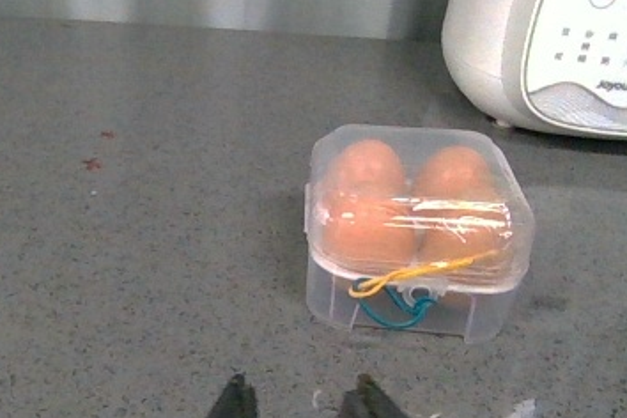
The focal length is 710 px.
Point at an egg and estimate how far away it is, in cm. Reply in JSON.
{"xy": [365, 231], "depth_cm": 30.7}
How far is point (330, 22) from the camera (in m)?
0.745
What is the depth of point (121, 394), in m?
0.289
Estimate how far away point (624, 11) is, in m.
0.458
